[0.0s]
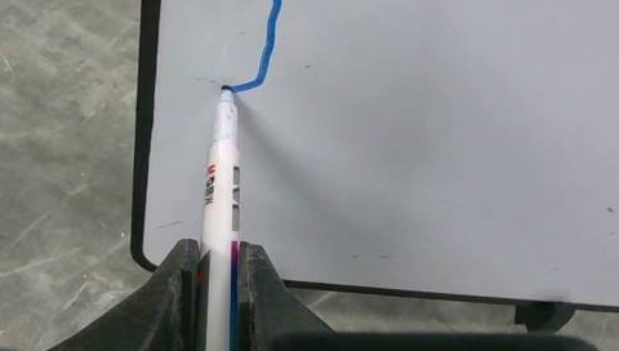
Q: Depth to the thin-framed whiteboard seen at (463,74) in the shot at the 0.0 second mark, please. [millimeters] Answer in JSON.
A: {"answer_mm": 201}
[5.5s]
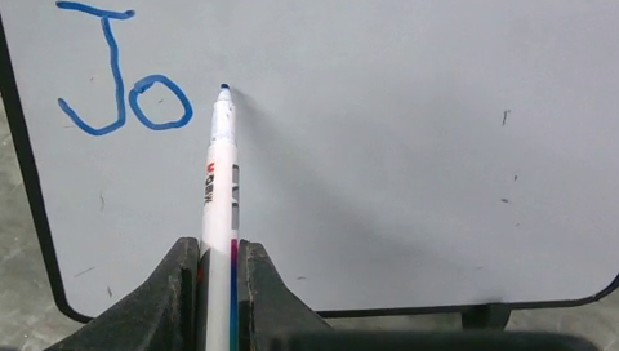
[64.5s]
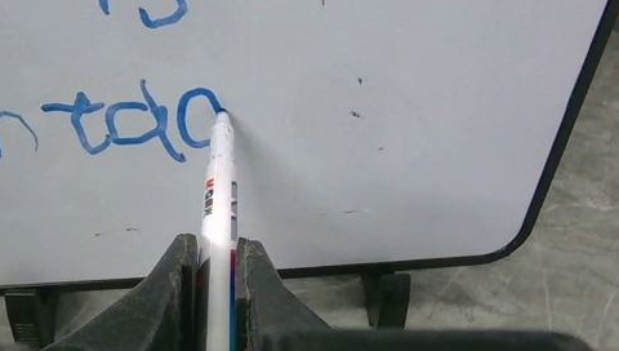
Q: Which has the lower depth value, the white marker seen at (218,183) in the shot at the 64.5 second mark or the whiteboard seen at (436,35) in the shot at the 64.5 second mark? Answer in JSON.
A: {"answer": "white marker"}
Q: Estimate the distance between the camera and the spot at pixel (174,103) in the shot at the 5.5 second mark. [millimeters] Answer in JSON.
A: {"answer_mm": 204}
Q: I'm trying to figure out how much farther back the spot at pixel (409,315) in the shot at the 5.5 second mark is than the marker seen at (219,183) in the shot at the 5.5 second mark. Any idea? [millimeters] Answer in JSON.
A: {"answer_mm": 157}
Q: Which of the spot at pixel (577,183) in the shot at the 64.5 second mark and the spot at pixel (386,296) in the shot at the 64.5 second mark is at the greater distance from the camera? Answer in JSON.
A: {"answer": "spot at pixel (577,183) in the shot at the 64.5 second mark"}
